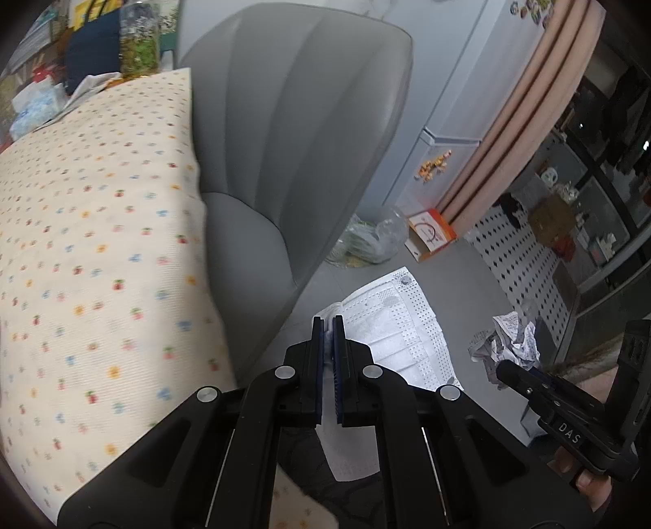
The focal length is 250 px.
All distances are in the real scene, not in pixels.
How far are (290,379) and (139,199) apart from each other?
0.18 m

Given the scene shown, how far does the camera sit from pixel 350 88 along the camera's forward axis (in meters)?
0.30

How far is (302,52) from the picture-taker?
327 millimetres

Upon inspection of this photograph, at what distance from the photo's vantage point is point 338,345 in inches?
3.76

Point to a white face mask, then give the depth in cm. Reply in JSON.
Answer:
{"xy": [401, 325], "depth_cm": 13.4}

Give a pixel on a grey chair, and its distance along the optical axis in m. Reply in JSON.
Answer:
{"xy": [293, 134], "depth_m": 0.397}

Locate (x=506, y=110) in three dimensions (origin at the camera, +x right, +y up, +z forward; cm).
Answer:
(79.2, 65.6, 72.3)

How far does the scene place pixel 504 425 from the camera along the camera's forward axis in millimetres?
784

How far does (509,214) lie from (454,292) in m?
1.31

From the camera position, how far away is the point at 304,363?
8.4 cm

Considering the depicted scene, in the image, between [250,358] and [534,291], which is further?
[534,291]

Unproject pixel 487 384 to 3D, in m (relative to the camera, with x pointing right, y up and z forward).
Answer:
(0.767, -0.588, 0.893)

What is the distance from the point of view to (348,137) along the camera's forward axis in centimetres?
31.2

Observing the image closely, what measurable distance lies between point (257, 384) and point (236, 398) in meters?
0.01

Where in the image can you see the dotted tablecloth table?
[94, 228]

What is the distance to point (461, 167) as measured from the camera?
1.03 m

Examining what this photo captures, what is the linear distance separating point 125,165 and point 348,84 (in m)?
0.31

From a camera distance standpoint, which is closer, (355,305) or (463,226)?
(355,305)

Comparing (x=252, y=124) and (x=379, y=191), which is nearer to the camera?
(x=252, y=124)

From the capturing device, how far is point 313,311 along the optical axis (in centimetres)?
92.3
